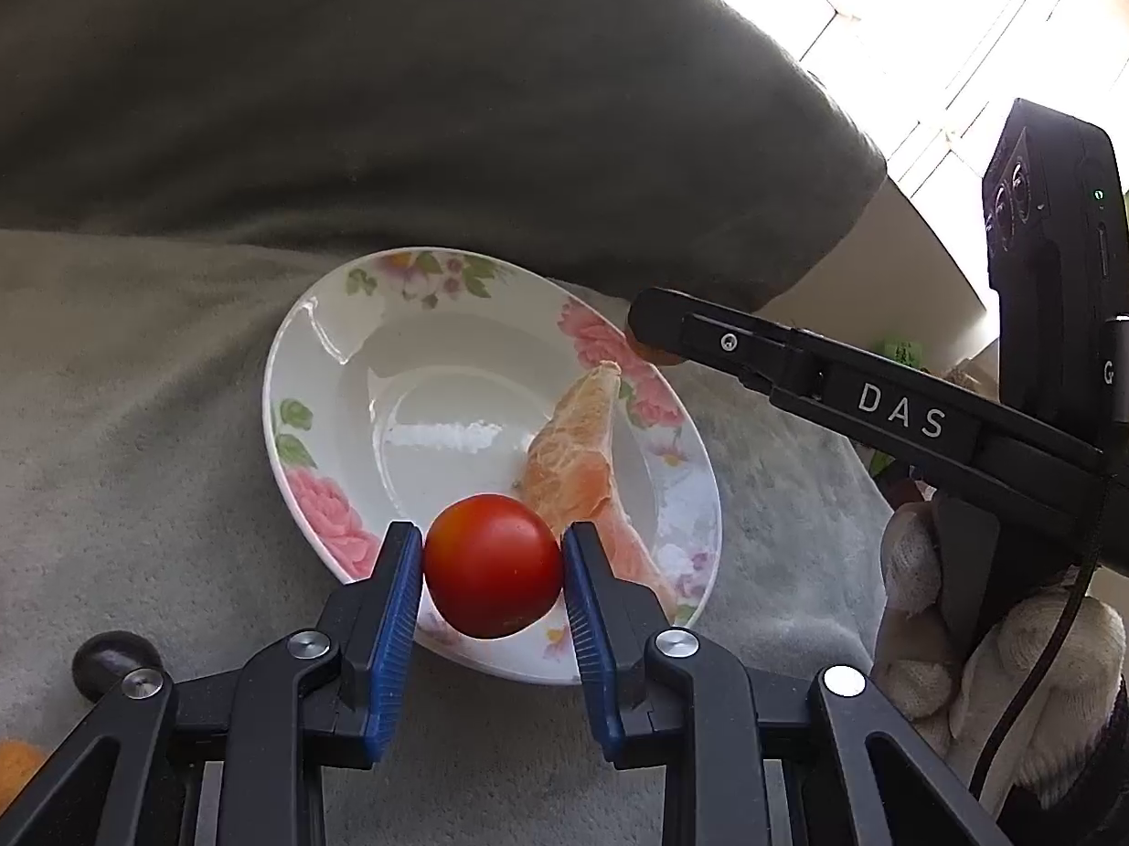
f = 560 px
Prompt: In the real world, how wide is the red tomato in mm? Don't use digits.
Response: Twenty-nine millimetres.

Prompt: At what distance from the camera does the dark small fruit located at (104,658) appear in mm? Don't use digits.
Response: Ninety-eight millimetres.

